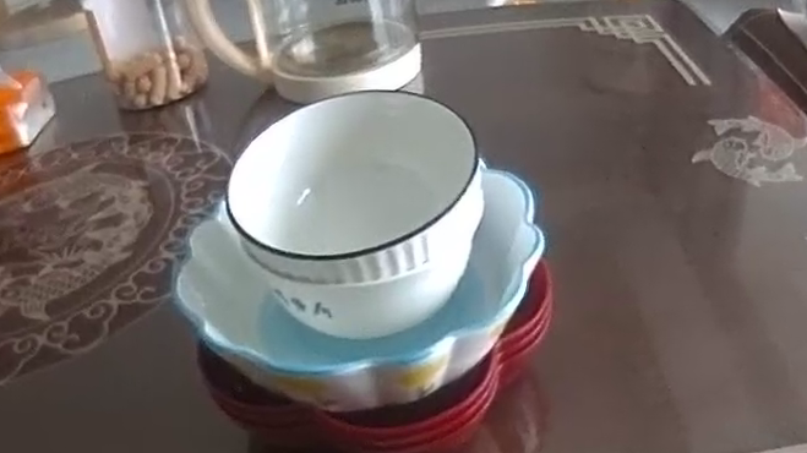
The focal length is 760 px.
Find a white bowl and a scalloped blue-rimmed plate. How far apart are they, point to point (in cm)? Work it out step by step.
White bowl: at (363, 186), depth ≈ 35.9 cm
Scalloped blue-rimmed plate: at (219, 292), depth ≈ 34.9 cm
Offset across the image ≈ 8.4 cm
Depth offset = 35.9 - 34.9 = 1.0 cm
Total distance = √(offset across the image² + depth offset²) = √(8.4² + 1.0²) = 8.5 cm
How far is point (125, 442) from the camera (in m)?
0.397
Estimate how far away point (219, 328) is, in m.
0.331
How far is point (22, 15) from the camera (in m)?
2.680
